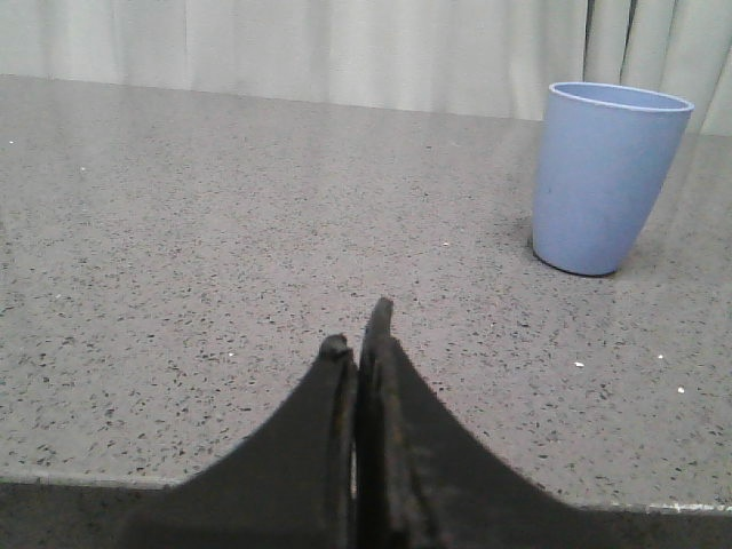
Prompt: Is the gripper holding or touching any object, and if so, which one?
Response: The gripper does not appear to be holding or touching any object.

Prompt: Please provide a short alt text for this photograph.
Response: A blue cup stands on a speckled grey surface, with a dark gripper in the foreground.

Prompt: Give the depth of the blue cup located at <604, 177> relative to the camera. Measure in centimeters. Use a full sentence.
Response: The camera sees the blue cup located at <604, 177> at a depth of 31.4 cm.

Prompt: Which is closer to where the photo was taken from, the surface at <466, 292> or the surface at <220, 448>? Use a full sentence.
Response: Of the surface at <466, 292> and the surface at <220, 448>, the lower depth value goes to the surface at <220, 448>.

Prompt: Which of the surface at <695, 400> and the surface at <404, 387> is at the greater distance from the camera? Use a full sentence.
Response: Between the surface at <695, 400> and the surface at <404, 387>, the greater distance from the camera belongs to the surface at <695, 400>.

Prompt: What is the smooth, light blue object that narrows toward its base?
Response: A cup

Prompt: Going by depth from the camera, is the surface at <467, 375> the nearer one relative to the surface at <100, 444>?
Response: nope

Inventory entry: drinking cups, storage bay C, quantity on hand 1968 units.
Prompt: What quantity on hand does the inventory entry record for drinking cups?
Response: The entry records a quantity on hand of 1968 units.

